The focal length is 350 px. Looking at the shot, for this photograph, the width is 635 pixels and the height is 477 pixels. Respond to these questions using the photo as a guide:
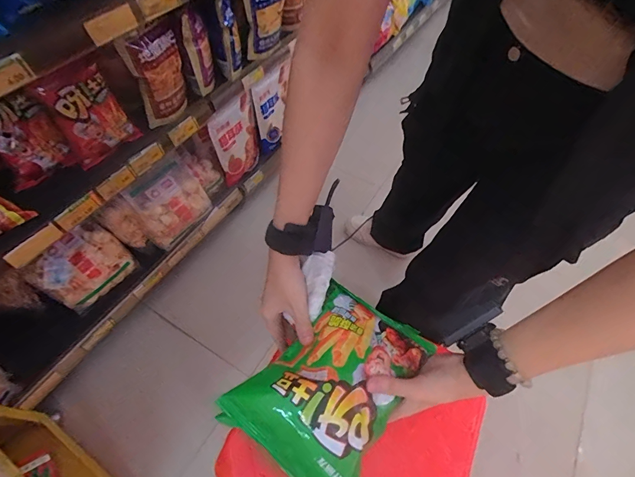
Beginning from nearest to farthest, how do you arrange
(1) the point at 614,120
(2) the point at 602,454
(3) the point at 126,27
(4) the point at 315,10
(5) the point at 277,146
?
(4) the point at 315,10, (1) the point at 614,120, (3) the point at 126,27, (2) the point at 602,454, (5) the point at 277,146

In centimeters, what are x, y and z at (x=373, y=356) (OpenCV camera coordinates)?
(5.7, 12.2, 36.0)

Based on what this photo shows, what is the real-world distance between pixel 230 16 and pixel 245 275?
68.2cm

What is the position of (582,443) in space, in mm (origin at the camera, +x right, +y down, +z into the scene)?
(633, 491, 840)

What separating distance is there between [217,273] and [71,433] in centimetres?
50.1

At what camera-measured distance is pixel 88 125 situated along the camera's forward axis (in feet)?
2.208

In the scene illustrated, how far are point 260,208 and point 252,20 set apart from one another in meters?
0.529

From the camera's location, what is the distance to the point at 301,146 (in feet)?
1.114

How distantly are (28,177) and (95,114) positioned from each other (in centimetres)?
17.7

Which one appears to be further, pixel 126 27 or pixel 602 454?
pixel 602 454

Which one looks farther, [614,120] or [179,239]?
[179,239]

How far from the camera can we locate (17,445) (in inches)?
27.18

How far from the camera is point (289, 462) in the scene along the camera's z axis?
311 millimetres

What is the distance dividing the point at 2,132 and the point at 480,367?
86.4 cm

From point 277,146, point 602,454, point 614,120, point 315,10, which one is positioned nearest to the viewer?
point 315,10

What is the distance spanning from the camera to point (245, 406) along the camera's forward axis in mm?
326

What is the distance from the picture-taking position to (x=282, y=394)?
328 mm

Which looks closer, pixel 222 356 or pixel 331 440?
pixel 331 440

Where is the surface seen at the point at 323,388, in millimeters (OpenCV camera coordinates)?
(5, 140, 329)

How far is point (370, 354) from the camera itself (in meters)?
0.360

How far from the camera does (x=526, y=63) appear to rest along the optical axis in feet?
1.152

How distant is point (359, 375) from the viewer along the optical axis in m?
0.345

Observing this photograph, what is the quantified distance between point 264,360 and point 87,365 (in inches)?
17.17
